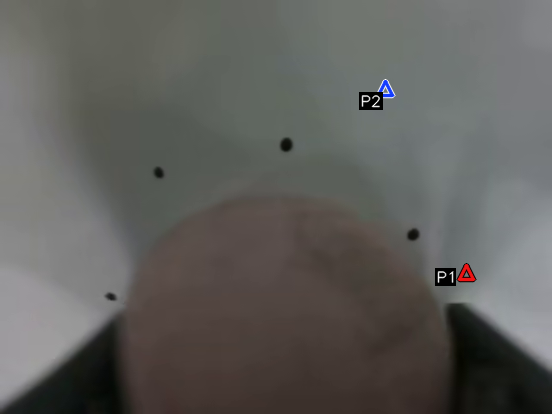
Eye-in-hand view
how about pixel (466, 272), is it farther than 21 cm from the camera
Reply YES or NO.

NO

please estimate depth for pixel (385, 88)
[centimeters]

12.6 cm

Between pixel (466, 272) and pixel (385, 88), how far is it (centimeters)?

5.3 cm

